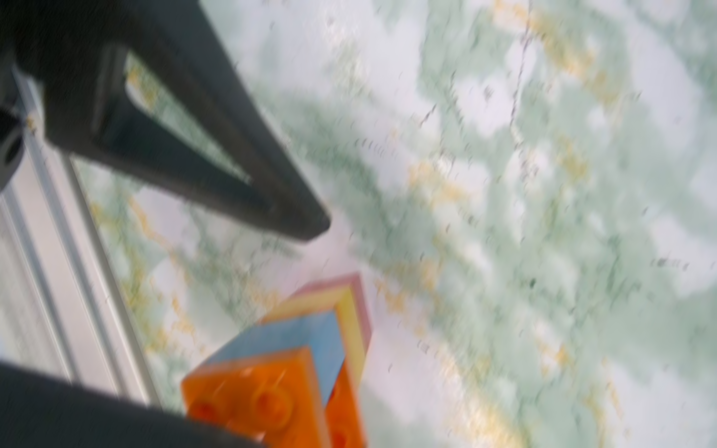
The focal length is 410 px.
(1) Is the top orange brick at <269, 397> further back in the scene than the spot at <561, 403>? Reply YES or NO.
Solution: NO
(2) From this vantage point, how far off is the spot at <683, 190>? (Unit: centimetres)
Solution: 21.9cm
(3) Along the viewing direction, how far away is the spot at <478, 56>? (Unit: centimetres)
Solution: 22.2cm
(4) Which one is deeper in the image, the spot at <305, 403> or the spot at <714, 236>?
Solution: the spot at <714, 236>
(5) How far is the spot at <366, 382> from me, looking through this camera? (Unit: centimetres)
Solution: 22.5cm
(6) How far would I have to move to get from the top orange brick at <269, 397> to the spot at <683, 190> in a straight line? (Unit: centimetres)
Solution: 21.7cm
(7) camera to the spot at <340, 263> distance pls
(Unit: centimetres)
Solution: 22.5cm
